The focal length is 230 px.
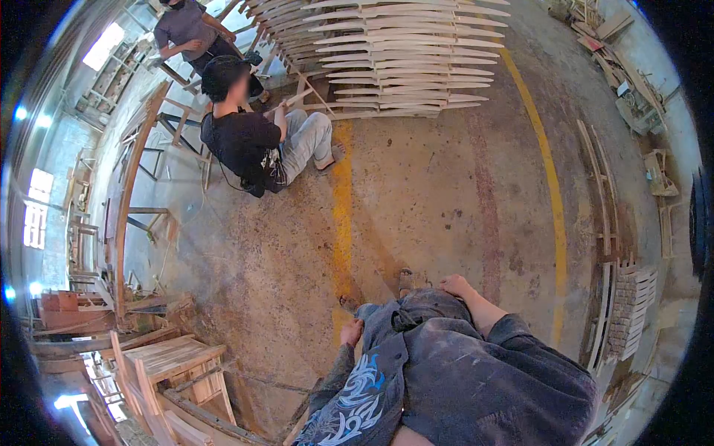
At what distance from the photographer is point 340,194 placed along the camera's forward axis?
1.503m

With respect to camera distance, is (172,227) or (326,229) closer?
(326,229)

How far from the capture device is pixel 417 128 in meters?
1.519

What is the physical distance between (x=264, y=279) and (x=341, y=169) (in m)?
0.949

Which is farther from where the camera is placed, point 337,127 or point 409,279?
point 337,127

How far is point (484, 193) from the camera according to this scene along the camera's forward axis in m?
1.366

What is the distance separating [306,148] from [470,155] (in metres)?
1.108

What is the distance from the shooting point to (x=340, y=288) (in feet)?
4.601

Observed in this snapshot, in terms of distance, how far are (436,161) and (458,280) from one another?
1.054 meters

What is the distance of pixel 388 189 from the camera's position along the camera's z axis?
58.04 inches

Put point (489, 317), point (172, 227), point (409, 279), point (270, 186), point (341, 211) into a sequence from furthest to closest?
point (172, 227)
point (341, 211)
point (409, 279)
point (270, 186)
point (489, 317)

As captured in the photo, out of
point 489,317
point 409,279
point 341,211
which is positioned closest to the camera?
point 489,317

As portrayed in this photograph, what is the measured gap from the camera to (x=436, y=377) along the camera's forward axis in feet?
0.736

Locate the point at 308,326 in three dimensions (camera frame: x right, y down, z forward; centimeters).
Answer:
(-33.4, 67.7, 139.0)

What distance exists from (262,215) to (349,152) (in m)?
0.769

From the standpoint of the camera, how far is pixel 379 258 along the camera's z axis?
1.396 metres

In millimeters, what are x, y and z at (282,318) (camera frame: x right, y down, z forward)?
(-525, 649, 1439)

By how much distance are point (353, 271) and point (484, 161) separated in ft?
3.855

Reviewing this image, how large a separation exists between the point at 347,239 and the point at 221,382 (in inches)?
64.78

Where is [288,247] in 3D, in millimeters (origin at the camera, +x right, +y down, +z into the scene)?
(-480, 158, 1522)

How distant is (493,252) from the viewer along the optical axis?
4.241 feet

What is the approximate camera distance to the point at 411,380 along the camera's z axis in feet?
0.779
